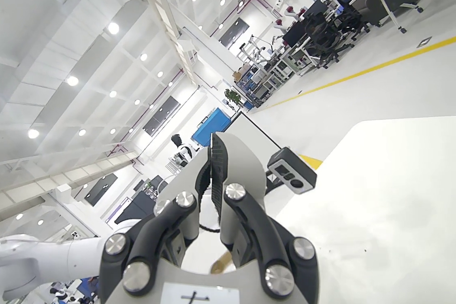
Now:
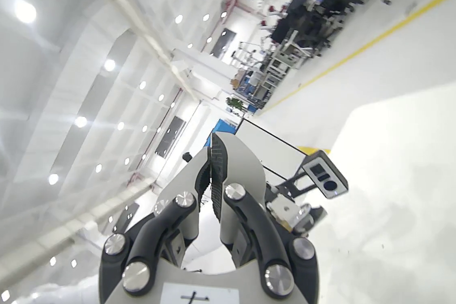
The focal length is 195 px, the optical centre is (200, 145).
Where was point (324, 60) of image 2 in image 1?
[329, 73]
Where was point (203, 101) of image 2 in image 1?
[202, 87]
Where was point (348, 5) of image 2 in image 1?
[365, 24]
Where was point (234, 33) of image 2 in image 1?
[247, 26]
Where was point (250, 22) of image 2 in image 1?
[265, 18]
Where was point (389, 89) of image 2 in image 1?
[384, 114]
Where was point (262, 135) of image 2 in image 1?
[254, 133]
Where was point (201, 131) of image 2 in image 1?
[193, 116]
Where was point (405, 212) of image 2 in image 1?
[390, 227]
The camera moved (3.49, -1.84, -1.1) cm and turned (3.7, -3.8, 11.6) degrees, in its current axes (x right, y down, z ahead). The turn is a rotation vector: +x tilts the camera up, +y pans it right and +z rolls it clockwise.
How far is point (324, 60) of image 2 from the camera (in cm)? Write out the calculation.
Match in image 1: (329, 73)
Lens distortion: small
Corrected for the turn = (329, 73) rotated by (-3.7, 3.8, -11.6) degrees = (328, 58)
Parallax in x = 328 - 324 = 4 px, too small to triangulate
Depth ≈ 335.6 cm
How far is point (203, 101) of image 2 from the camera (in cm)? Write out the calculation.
Match in image 1: (202, 87)
Lens distortion: small
Corrected for the turn = (202, 87) rotated by (-3.7, 3.8, -11.6) degrees = (204, 100)
Parallax in x = 204 - 203 = 1 px, too small to triangulate
Depth ≈ 614.4 cm
